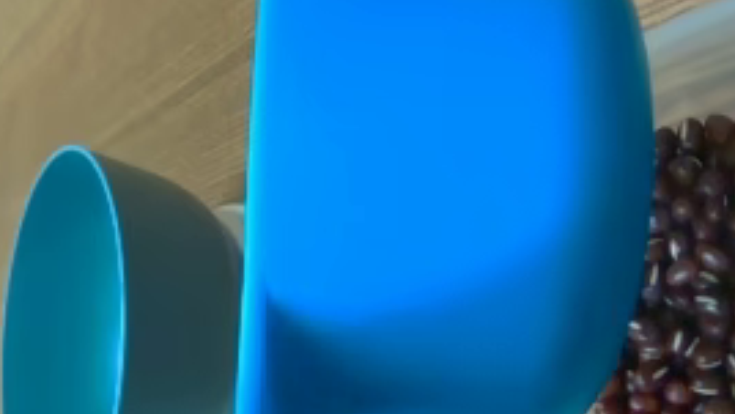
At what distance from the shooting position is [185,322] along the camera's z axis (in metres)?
0.324

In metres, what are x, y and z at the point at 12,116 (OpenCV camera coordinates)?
(-0.353, -0.091, 0.859)

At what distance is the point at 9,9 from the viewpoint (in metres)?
0.753

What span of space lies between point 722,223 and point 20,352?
35.3 centimetres

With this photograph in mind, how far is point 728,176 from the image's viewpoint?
198 mm

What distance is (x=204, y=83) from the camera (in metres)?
0.511

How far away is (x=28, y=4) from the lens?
75.2 centimetres

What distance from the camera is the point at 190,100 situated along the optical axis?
20.68 inches

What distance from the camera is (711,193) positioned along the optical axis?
20.0 centimetres

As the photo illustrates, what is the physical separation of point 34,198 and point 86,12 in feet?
1.196

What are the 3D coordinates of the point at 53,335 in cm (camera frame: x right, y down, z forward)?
(-16.2, 6.6, 43.9)

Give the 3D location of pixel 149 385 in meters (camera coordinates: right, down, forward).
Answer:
(-0.078, 0.064, 0.308)

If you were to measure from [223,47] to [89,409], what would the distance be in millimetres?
210

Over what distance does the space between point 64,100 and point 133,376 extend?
1.565ft

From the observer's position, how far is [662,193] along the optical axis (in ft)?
0.676

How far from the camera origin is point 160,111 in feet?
1.830
